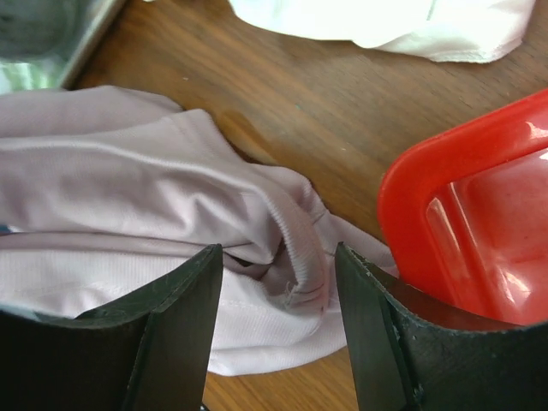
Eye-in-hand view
Query: Say whether the arm needs to shift left or right to align with the small white garment at [438, 30].
Result: right
Query: Test item: indicate whether the fabric at [121, 183] is located left or right of the gripper.
Result: left
